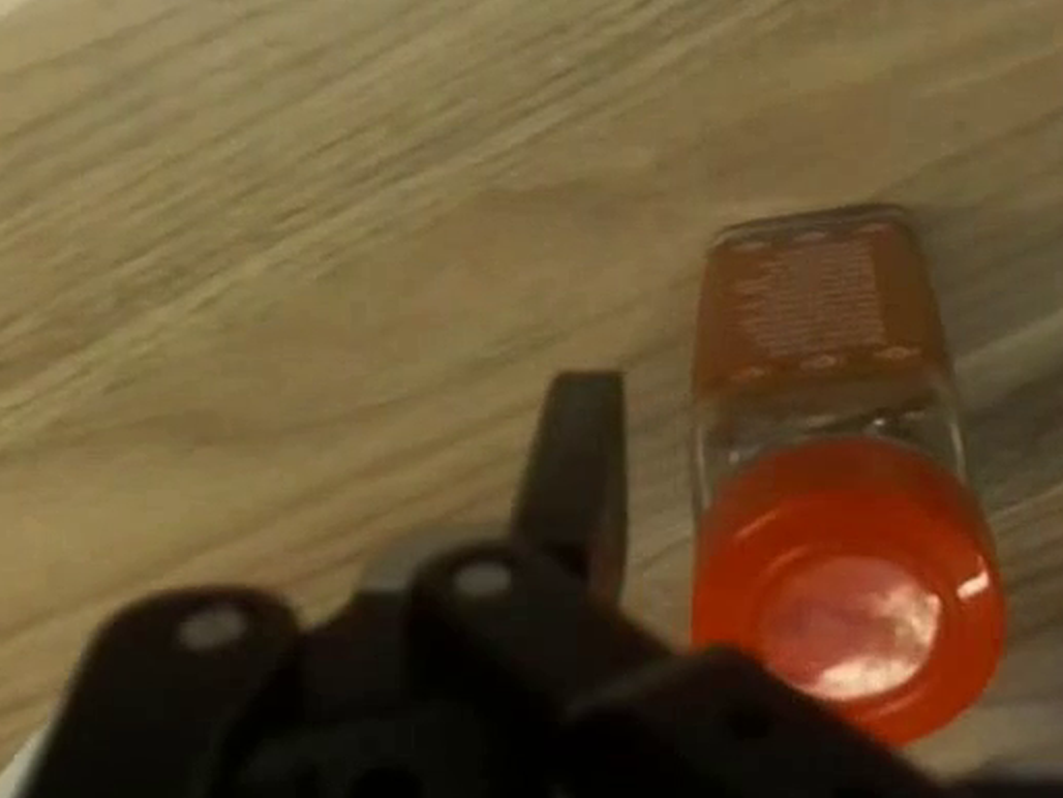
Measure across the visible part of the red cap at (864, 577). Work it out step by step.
Physical span ≈ 4.4 cm
Edges: (714, 500), (1001, 648)
Apparent span = sqrt((1001 - 714)^2 + (648 - 500)^2) = 323 px
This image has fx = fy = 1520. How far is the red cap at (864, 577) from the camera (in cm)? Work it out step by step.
Distance = focal length * physical span / apparent span = 1520 * 4.4 / 323 = 20.7 cm
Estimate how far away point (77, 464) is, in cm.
32.3
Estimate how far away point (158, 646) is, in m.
0.10
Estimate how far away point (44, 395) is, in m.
0.32
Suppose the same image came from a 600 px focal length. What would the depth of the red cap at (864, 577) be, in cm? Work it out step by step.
Distance = focal length * physical span / apparent span = 600 * 4.4 / 323 = 8.2 cm
